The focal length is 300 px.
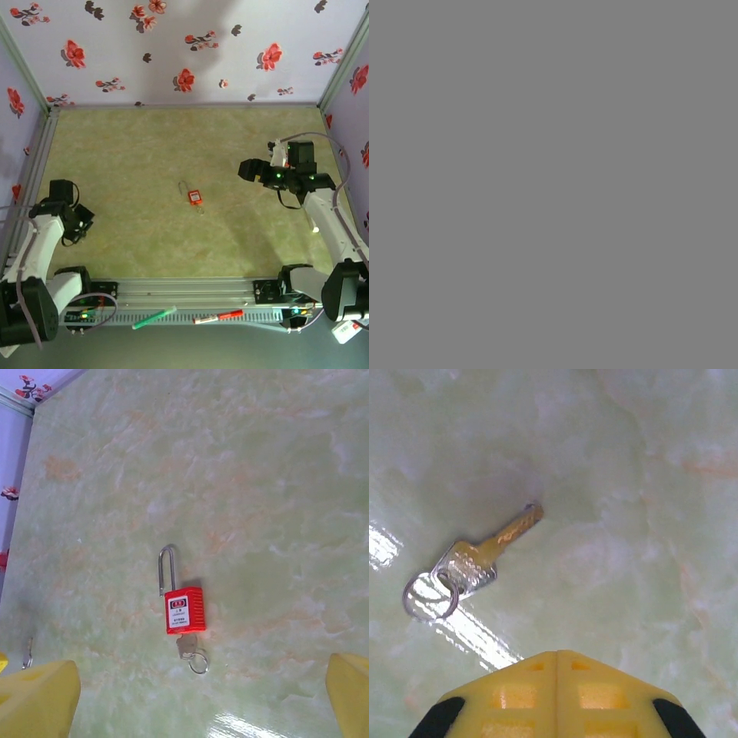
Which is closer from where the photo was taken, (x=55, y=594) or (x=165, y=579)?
(x=165, y=579)

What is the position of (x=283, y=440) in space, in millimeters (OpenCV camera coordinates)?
(96, -109, 286)

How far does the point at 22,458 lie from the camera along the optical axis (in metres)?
0.818

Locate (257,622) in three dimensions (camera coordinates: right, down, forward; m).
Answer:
(0.067, 0.064, 0.274)

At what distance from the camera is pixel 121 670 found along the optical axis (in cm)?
38.5

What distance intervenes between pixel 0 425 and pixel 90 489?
46.8cm

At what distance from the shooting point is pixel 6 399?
77.1 centimetres

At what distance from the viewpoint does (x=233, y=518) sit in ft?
1.015

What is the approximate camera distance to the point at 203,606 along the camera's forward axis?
316 millimetres

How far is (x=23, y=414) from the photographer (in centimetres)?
81.6

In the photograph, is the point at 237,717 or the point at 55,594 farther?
the point at 55,594

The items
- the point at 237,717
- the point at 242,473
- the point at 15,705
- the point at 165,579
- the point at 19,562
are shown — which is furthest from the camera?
the point at 19,562

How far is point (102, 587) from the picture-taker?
1.448 feet

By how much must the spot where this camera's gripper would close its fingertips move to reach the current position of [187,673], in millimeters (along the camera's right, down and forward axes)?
(-2, 90, 223)

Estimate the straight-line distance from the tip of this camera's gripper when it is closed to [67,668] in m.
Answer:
0.040

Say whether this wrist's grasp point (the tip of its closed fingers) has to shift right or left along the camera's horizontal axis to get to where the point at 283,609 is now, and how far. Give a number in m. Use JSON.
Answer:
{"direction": "right", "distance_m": 0.082}

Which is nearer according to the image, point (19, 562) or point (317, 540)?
point (317, 540)

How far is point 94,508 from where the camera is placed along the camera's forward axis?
491 mm

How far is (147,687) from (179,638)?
90mm

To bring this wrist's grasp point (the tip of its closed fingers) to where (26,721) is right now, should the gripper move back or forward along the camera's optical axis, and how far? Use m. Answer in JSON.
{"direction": "back", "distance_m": 0.023}

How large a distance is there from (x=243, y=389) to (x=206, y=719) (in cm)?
35.0

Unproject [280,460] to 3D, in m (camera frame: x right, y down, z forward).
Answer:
(0.093, -0.089, 0.284)

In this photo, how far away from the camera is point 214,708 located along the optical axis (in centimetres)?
28.8

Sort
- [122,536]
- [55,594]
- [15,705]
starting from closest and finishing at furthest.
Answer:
[15,705] → [122,536] → [55,594]

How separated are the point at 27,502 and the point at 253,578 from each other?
0.595m

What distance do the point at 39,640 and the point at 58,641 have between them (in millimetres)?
70
